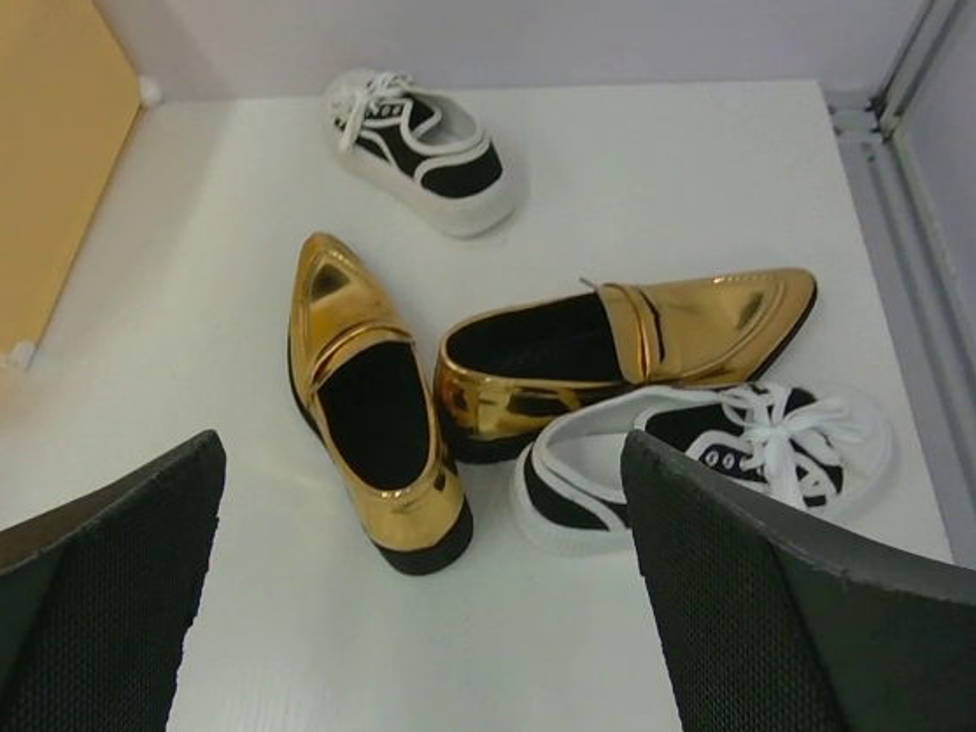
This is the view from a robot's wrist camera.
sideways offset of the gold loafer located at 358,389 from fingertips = Left by 0.04 m
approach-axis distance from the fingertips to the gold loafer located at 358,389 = 0.19 m
